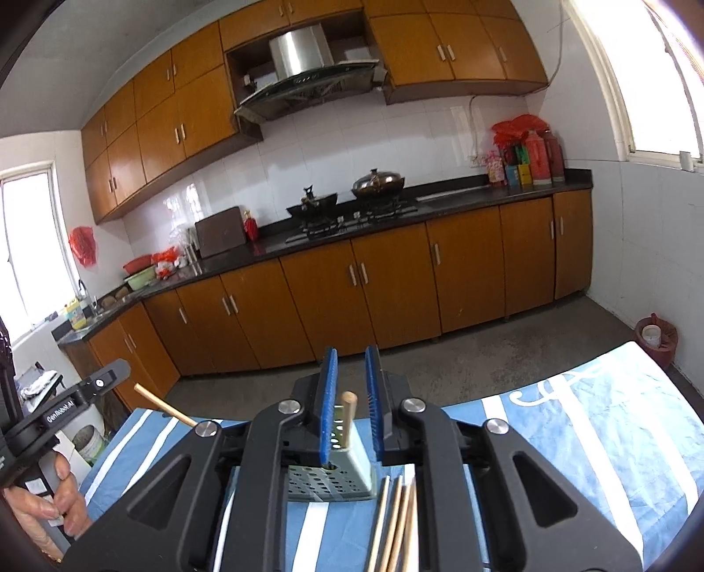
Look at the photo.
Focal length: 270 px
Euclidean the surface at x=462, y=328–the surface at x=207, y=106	200.2 cm
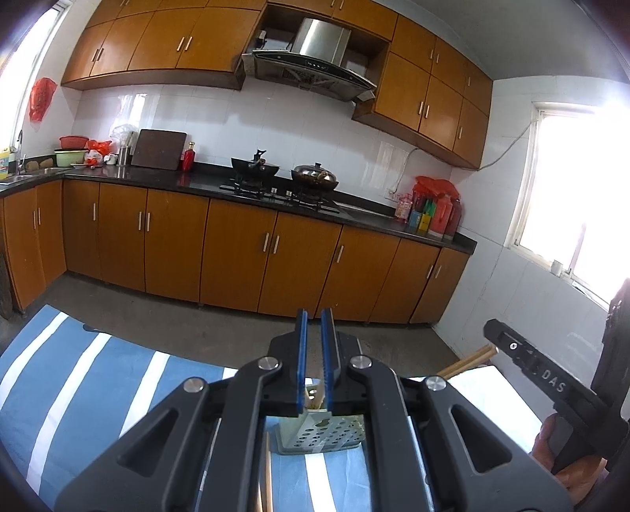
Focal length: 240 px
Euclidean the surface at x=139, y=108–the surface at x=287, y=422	213.0 cm
